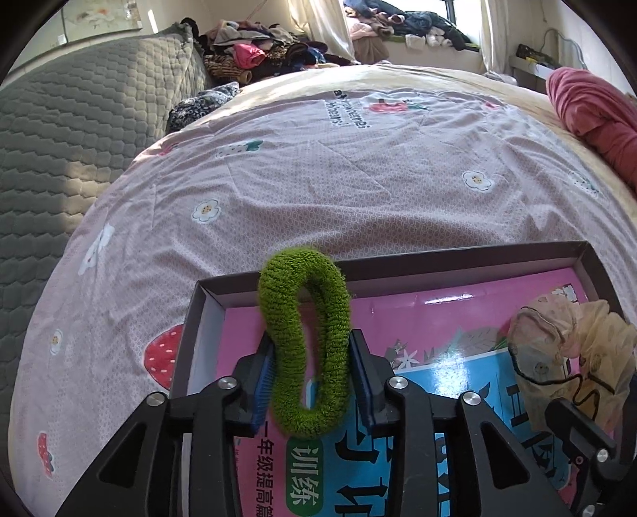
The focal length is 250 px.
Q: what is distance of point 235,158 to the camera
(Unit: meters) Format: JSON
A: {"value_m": 0.291}
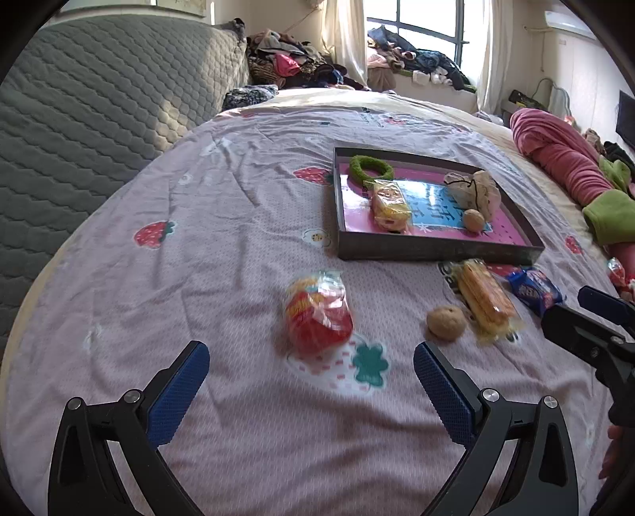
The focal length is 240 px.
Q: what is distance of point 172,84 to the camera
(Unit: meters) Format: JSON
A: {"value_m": 0.535}
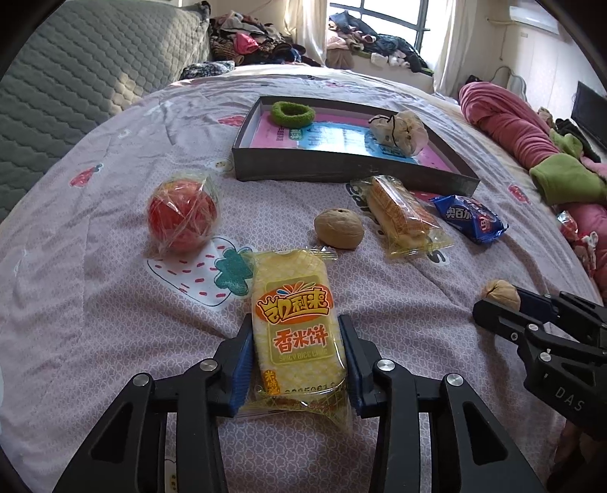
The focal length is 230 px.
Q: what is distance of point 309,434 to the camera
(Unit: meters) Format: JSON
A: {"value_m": 0.083}
